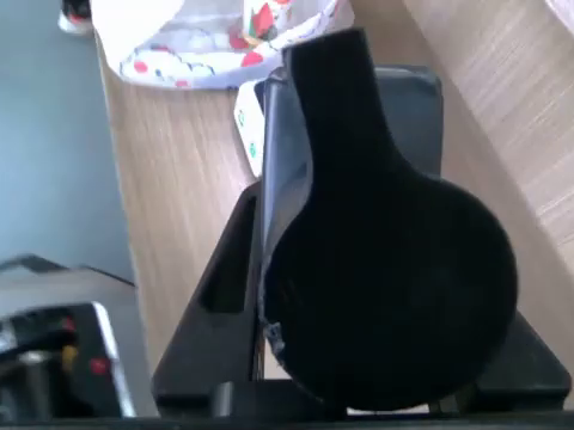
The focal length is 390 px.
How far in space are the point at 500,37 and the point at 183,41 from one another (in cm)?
40.1

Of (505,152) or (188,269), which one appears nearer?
(188,269)

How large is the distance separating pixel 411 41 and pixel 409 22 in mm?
44

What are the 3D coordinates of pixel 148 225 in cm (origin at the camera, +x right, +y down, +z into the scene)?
(-13.7, 1.0, 39.4)

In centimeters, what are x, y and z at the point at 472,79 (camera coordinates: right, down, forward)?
(25.7, -18.7, 53.1)

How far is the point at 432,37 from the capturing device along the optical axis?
1.929ft

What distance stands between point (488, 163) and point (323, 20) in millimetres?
280

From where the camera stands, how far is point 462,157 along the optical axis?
1.661ft

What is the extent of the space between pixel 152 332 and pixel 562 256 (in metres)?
0.464

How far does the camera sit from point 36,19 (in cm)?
148.8

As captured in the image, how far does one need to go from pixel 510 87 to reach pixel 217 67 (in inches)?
14.15

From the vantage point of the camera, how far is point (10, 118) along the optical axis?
128.6cm

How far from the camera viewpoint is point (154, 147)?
433 millimetres

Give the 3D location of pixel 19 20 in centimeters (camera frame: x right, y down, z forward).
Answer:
(-99.6, -72.5, 146.9)

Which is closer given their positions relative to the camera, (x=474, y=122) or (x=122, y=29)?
(x=122, y=29)

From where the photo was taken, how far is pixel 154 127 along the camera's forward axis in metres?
0.445

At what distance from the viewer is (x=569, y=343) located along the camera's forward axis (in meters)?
0.415

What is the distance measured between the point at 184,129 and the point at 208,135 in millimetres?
28

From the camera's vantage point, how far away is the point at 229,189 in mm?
426

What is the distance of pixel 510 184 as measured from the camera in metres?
0.500

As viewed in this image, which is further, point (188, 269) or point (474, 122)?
point (474, 122)
